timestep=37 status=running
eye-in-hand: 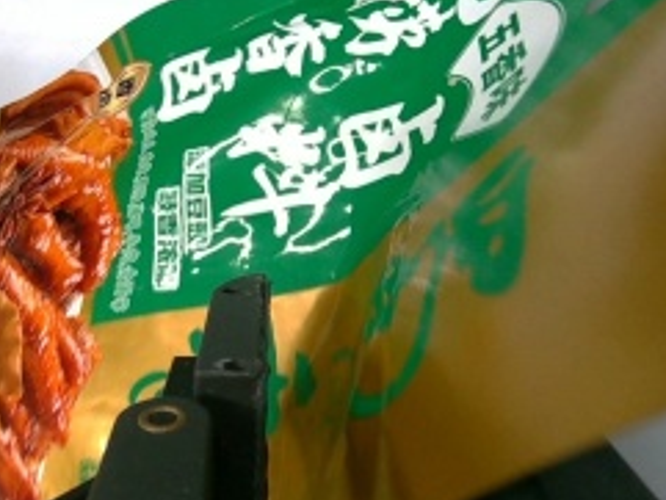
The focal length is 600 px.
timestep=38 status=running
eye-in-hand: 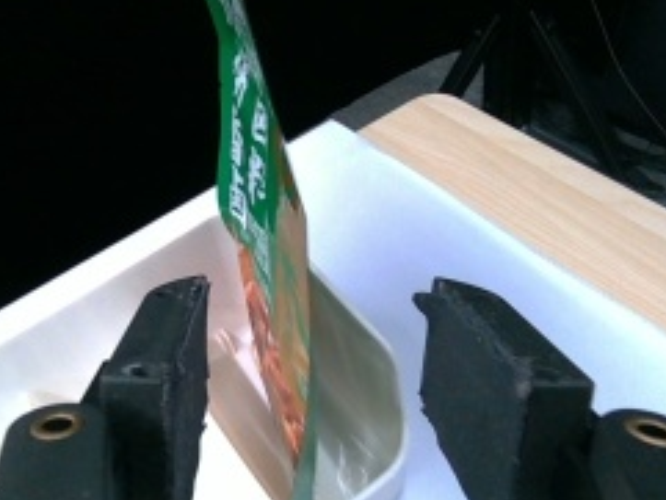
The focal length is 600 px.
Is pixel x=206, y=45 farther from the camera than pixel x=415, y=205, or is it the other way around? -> pixel x=206, y=45
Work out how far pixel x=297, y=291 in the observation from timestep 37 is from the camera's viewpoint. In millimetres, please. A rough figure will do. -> approximately 126 millimetres
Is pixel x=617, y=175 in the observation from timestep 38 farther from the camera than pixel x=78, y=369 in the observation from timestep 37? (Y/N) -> Y
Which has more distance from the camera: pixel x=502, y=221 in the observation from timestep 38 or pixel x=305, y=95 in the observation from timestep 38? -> pixel x=305, y=95 in the observation from timestep 38
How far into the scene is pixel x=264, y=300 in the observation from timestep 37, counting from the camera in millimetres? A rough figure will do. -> approximately 92 millimetres
